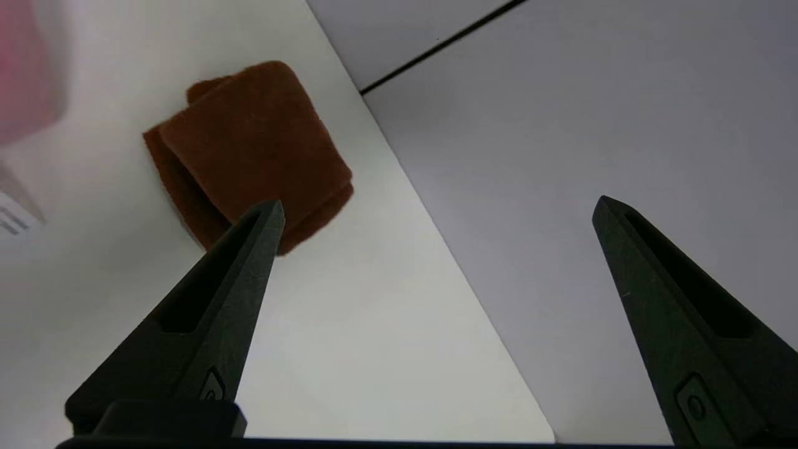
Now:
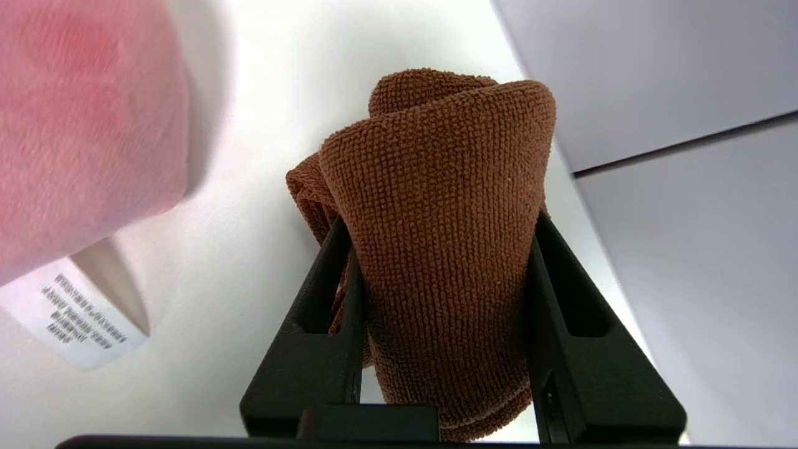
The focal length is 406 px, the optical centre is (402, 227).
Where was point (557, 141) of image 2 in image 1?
[347, 72]
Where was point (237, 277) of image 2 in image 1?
[112, 180]
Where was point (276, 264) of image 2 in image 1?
[142, 169]
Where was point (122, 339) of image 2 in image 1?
[25, 227]
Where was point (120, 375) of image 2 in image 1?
[27, 256]
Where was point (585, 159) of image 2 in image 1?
[365, 83]
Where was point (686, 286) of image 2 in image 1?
[430, 160]
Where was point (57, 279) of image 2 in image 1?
out of view
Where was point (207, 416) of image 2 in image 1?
[107, 279]
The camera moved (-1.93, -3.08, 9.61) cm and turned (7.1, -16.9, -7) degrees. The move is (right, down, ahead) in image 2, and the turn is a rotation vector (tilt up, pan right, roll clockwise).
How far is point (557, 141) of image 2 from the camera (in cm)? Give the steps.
In image 1: (347, 72)
Lens distortion: small
Without the rotation = (347, 72) rotated by (-7.1, 16.9, 7) degrees = (483, 128)
Shift in x = 483 - 557 = -74 px
Pixels from centre = 483 - 402 = 81 px
Depth = (focal length · move right - pixels from centre · move ahead) / shift = (406 · (-1.93) - 81 · 9.61) / (-74) = (-783.58 - 778.41) / (-74) = -1561.99 / (-74) = 21.1 cm
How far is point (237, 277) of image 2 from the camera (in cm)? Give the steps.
In image 1: (112, 180)
Lens distortion: small
Without the rotation = (112, 180) rotated by (-7.1, 16.9, 7) degrees = (270, 211)
Shift in y = 211 - 277 = -66 px
Pixels from centre = 211 - 227 = -16 px
Depth = (focal length · move down - pixels from centre · move ahead) / shift = (406 · (-3.08) - (-16) · 9.61) / (-66) = (-1250.48 - (-153.76)) / (-66) = -1096.72 / (-66) = 16.6 cm
